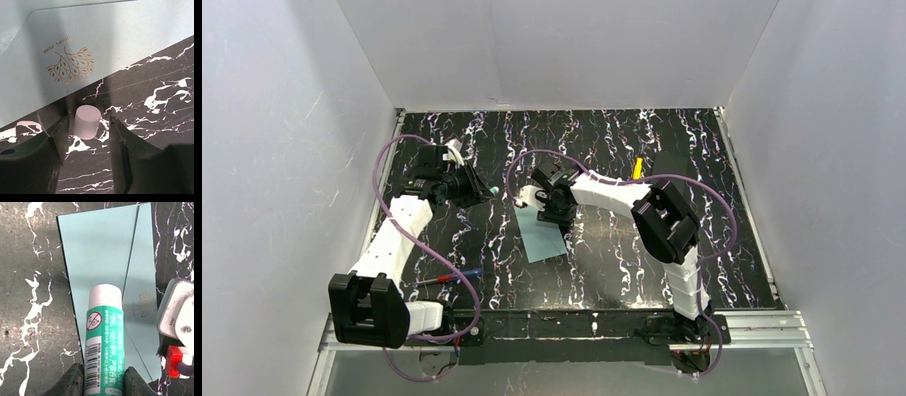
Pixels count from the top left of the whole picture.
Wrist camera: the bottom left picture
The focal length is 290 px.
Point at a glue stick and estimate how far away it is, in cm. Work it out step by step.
Position in the image: (104, 350)
Edge pixels: (84, 359), (124, 360)
Apparent size = √((124 - 84)² + (360 - 359)²) = 40 px
Real size ≈ 1.9 cm
Depth = focal length × real size / apparent size = 290 × 1.9 / 40 = 13.8 cm
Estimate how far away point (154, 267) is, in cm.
33.6
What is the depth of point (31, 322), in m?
0.274
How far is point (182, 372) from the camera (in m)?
0.188
